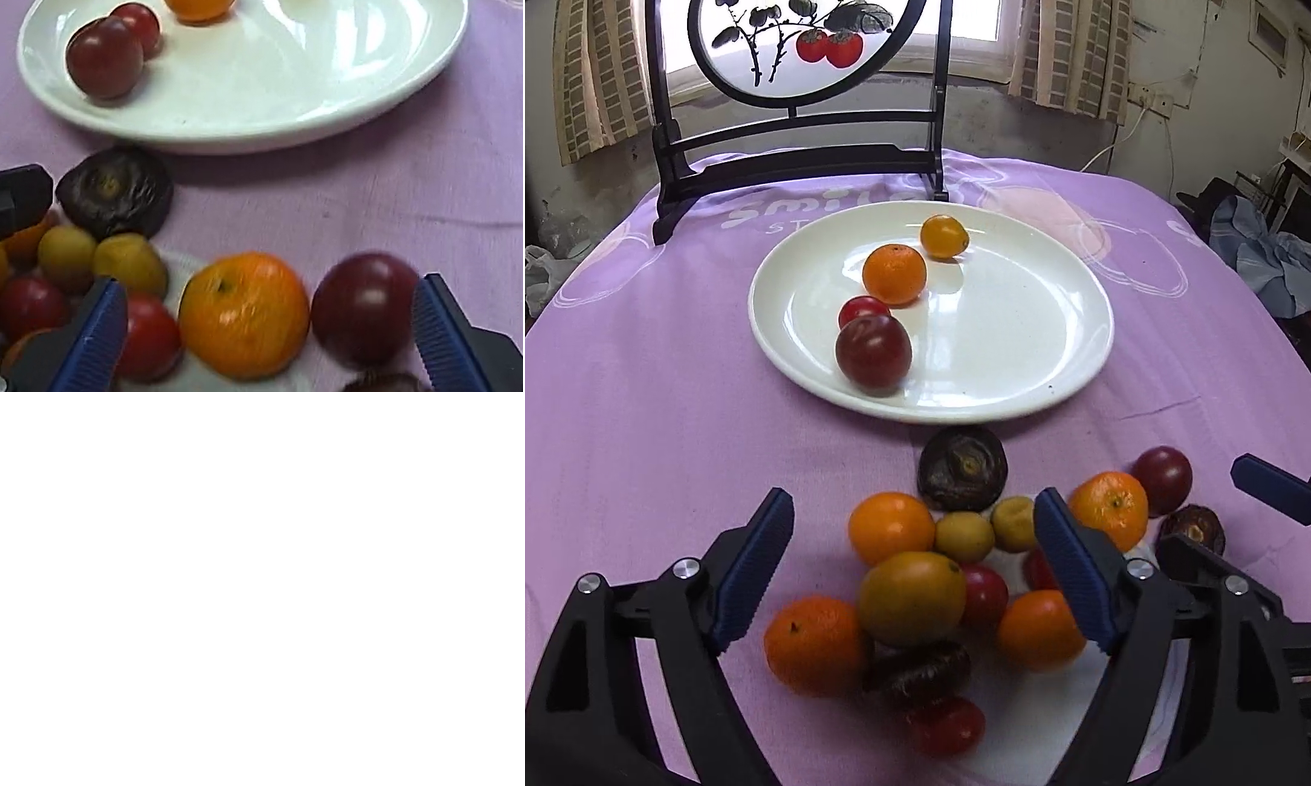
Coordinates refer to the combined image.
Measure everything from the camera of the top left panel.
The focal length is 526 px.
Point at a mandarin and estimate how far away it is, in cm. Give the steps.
Pixel: (245, 315)
Endpoints: (177, 316), (309, 316)
Size in the image = 309 − 177 = 132 px
Physical size ≈ 4.2 cm
Depth = focal length × physical size / size in the image = 526 × 4.2 / 132 = 16.7 cm
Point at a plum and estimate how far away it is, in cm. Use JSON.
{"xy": [365, 308], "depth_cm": 15.1}
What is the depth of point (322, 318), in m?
0.158
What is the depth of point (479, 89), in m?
0.258
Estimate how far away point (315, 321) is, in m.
0.161
